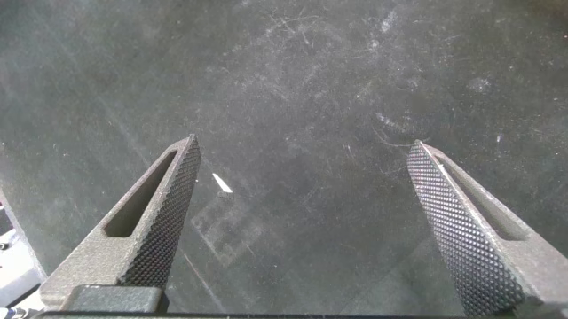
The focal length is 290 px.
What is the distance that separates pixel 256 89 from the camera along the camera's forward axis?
24.0cm

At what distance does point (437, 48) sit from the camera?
0.684 feet

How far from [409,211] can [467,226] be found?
11.5cm

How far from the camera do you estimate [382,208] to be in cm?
20.4

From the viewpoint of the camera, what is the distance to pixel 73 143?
0.934 ft

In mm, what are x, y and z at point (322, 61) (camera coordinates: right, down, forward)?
(32, -80, 229)

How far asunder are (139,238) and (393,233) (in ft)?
0.555

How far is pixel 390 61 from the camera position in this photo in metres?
0.216

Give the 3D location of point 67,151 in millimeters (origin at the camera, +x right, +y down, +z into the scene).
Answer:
(-214, -11, 285)

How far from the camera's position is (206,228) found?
237 mm

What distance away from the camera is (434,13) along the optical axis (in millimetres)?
212

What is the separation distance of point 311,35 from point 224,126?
4.06 inches

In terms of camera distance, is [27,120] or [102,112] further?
[27,120]

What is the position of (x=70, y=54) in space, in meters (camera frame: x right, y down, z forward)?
(-0.223, -0.114, 0.300)

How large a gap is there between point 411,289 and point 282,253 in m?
0.092

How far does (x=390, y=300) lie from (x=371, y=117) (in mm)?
130

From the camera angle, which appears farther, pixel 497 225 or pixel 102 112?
pixel 102 112

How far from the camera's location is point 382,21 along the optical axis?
0.221m

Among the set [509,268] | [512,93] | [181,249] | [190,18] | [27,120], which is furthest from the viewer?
[27,120]

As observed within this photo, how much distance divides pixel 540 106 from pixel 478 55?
0.052 m

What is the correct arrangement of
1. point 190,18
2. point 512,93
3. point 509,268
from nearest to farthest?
point 509,268 < point 512,93 < point 190,18

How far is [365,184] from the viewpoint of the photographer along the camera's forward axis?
209 mm
